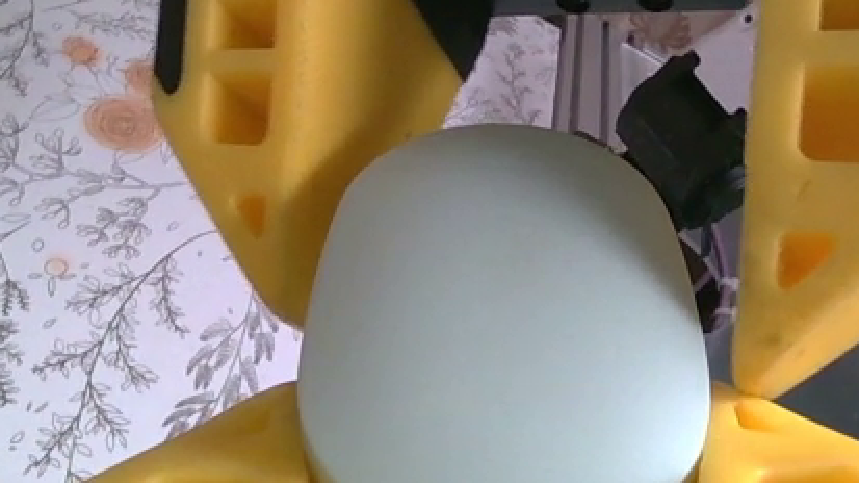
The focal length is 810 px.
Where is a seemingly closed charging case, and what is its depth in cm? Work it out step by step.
Location: (500, 342)
Endpoints: (298, 378), (708, 378)
Size in the image = 708 − 298 = 410 px
Physical size ≈ 3.7 cm
Depth = focal length × physical size ÷ size in the image = 810 × 3.7 ÷ 410 = 7.3 cm
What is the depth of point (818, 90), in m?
0.082
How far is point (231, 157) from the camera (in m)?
0.108
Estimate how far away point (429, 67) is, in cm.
14.3
